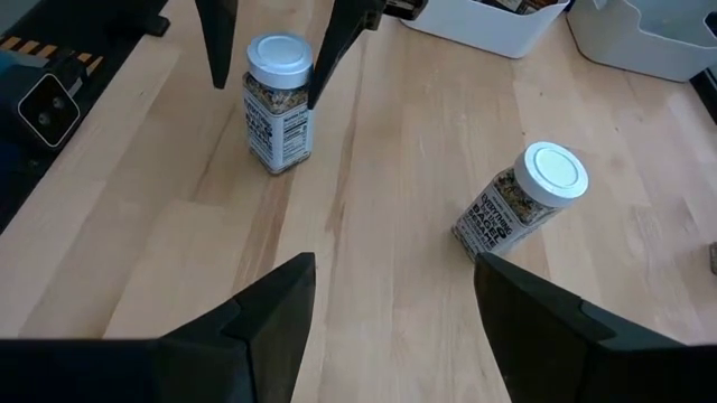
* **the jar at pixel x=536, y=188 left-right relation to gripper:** right
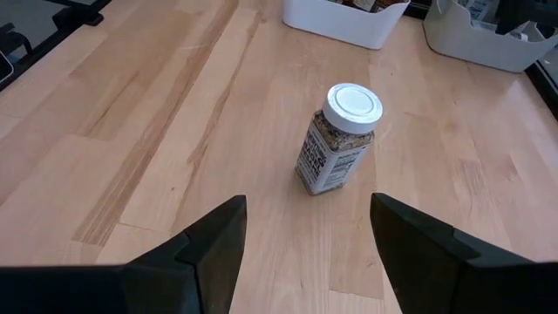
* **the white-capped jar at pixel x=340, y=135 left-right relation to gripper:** right
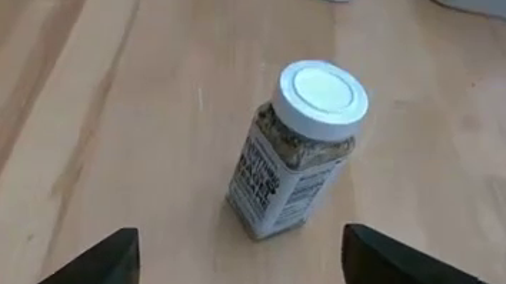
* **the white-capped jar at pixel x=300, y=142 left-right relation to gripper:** right
